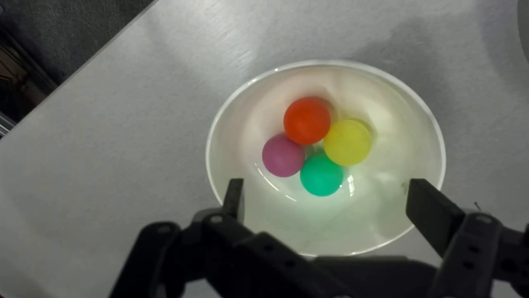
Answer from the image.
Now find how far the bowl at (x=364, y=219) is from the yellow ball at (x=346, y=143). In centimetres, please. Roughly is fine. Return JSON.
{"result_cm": 8}
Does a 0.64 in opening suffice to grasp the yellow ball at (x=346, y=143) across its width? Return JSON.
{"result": false}
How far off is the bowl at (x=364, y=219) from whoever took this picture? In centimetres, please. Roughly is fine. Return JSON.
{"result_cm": 28}
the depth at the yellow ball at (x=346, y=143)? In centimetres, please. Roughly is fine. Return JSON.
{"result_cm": 26}
